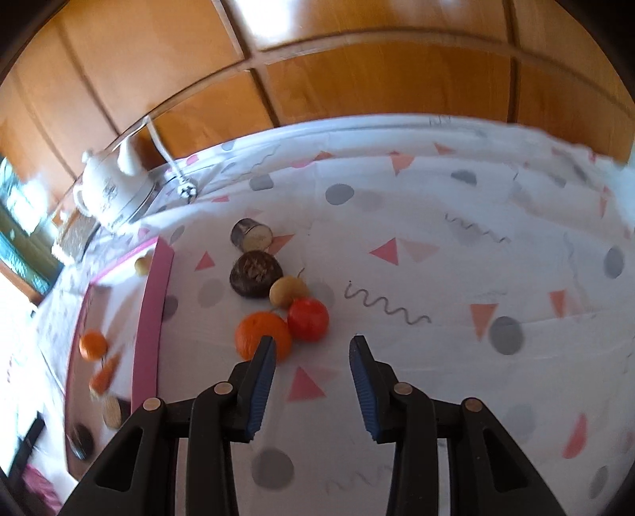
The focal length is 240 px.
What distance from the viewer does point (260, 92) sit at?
0.299 m

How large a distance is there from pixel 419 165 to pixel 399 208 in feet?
0.180

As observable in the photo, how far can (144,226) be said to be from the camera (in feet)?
1.047

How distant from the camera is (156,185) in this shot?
42.3 centimetres

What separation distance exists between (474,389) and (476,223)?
0.148m

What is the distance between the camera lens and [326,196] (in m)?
0.247

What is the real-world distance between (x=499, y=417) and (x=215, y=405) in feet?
0.535

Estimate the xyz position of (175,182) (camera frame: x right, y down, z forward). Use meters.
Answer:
(-0.276, -0.191, 0.411)

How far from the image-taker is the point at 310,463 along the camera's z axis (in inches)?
4.80

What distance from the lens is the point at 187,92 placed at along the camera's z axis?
0.965 ft

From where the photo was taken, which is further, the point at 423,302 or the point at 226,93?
the point at 226,93

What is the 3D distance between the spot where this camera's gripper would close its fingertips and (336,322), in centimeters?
4.9

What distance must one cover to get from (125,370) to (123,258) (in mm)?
155

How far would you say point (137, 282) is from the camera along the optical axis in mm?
262

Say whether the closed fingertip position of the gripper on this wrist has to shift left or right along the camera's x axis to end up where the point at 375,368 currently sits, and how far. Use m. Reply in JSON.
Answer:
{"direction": "right", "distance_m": 0.024}

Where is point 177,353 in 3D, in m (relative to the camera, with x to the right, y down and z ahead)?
(-0.121, 0.069, 0.190)

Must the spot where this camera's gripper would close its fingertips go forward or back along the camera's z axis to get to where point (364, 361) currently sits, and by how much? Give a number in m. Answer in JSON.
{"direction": "back", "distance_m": 0.035}

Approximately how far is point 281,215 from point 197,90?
30.3cm

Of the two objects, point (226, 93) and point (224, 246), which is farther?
point (226, 93)

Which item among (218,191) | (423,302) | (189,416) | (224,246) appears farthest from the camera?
(218,191)

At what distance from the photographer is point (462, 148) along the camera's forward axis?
241 mm

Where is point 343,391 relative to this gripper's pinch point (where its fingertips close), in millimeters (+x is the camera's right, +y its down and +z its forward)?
(19, 38, 17)

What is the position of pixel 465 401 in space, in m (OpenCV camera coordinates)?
(0.054, 0.044, 0.065)

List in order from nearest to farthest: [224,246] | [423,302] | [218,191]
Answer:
[423,302] < [224,246] < [218,191]

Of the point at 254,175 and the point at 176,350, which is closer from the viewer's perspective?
the point at 176,350

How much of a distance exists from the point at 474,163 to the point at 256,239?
24.3 centimetres

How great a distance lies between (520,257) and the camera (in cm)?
15.7
